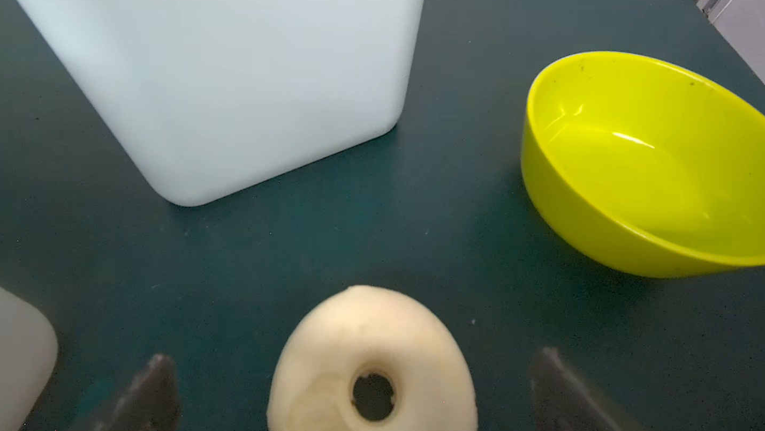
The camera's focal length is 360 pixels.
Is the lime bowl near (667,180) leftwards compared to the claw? No.
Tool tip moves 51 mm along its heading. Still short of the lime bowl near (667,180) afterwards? Yes.
